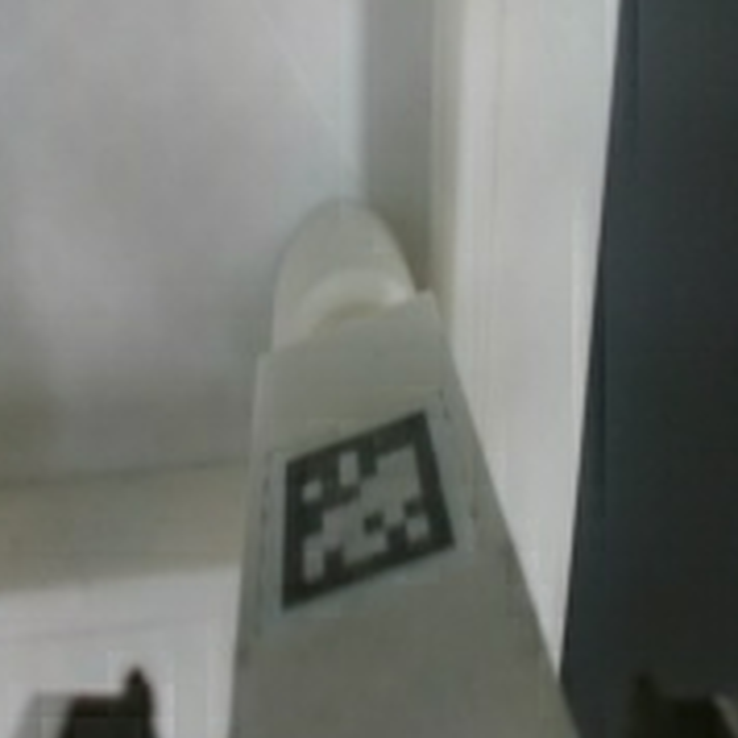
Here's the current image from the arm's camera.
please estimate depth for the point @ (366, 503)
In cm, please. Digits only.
8.2
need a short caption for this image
Pale post with square fiducial marker
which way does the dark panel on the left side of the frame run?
The dark panel is on the right side, not the left, and it runs roughly top to bottom.
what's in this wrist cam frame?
A blurry close-up of a pale, box-shaped piece with a black-and-white square marker on it, a rounded white part at its far end, and a dark panel on the right.
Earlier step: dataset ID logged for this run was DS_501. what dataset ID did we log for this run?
The logged dataset ID was DS_501.
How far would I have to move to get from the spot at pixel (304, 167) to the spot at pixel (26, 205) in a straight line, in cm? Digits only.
5.9
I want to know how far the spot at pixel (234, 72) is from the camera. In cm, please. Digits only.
13.5
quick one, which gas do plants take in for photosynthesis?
Carbon dioxide
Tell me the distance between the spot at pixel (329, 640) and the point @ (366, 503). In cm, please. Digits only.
1.4
